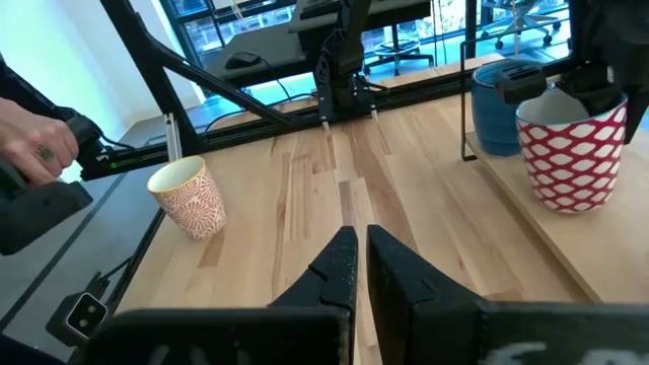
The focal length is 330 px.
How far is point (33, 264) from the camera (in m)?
2.03
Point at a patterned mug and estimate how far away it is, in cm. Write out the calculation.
Location: (195, 214)
Edge pixels: (170, 162), (206, 237)
Apparent size = √((206 - 170)² + (237 - 162)²) = 83 px
Physical size ≈ 12.7 cm
Depth = focal length · physical size / apparent size = 330 · 12.7 / 83 = 50.5 cm
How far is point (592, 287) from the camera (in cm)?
27.3
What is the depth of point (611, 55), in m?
0.25
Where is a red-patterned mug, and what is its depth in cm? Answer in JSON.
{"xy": [571, 141], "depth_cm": 28.9}
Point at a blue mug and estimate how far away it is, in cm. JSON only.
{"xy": [494, 115], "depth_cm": 39.5}
